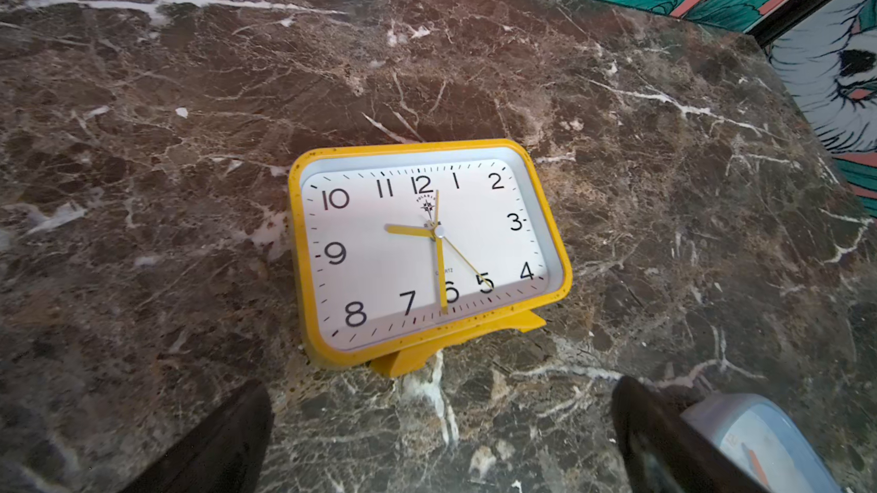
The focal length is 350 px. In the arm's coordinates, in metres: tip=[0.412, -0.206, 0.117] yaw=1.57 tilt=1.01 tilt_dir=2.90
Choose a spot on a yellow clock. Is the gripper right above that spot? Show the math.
Yellow clock: pixel (429, 246)
Going straight down, the gripper lands at: (367, 398)
Error right in the picture ≈ 0.021 m
Error up in the picture ≈ 0.069 m
Picture right, in the arm's axes = (cos(yaw), sin(yaw)) = (cos(1.57), sin(1.57)) = (0.001, 1.000)
Picture up, in the arm's axes = (-sin(yaw), cos(yaw)) = (-1.000, 0.001)
Move = error right × picture right + error up × picture up = 0.021 × (0.001, 1.000) + 0.069 × (-1.000, 0.001) = (-0.069, 0.021) m
New position = tip + move = (0.412, -0.206) + (-0.069, 0.021) = (0.343, -0.185) m
Length of the move = √((-0.069)² + 0.021²) = 0.072 m
Lined up (within 0.02 m)? 0.072 ≥ 0.02, so no
